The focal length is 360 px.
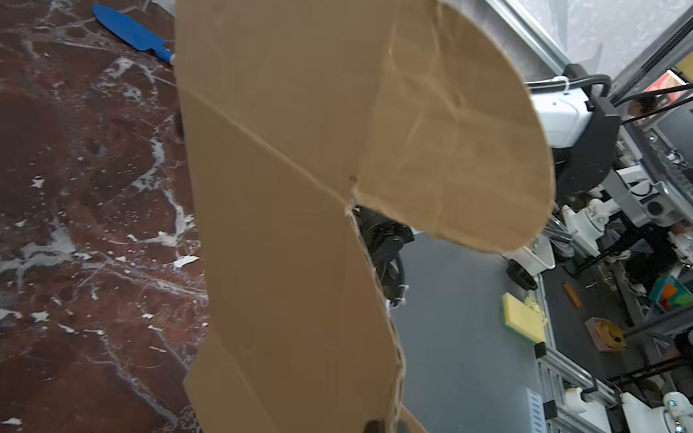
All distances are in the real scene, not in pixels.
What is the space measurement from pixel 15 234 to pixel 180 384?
207 millimetres

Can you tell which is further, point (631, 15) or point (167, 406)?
point (631, 15)

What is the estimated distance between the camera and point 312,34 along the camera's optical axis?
0.081m

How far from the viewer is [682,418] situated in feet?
2.194

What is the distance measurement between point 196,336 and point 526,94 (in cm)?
42.4

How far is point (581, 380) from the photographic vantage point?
27.90 inches

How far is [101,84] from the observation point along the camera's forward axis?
21.28 inches

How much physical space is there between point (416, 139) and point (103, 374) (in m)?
0.398

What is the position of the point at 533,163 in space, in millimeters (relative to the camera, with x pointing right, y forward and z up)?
(38, 69, 10)

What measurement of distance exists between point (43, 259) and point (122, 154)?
15.8 cm

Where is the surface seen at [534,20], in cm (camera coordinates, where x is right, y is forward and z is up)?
(32.4, 59.4, 31.3)

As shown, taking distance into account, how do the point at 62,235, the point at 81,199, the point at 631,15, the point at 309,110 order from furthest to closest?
the point at 631,15
the point at 81,199
the point at 62,235
the point at 309,110

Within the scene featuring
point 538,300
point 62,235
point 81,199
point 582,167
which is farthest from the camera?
point 538,300

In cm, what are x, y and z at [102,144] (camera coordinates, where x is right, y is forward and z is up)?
(-29.7, 49.1, 8.1)

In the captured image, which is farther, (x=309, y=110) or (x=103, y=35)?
(x=103, y=35)

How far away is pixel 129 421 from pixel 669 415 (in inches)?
39.71

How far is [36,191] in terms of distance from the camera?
16.55 inches

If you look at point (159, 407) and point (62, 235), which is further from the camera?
point (62, 235)

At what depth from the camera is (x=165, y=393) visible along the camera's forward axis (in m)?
0.369

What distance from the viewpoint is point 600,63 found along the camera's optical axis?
603mm

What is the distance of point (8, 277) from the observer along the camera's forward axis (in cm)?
36.5

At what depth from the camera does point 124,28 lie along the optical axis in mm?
618

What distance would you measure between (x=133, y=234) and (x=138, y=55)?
1.007 feet
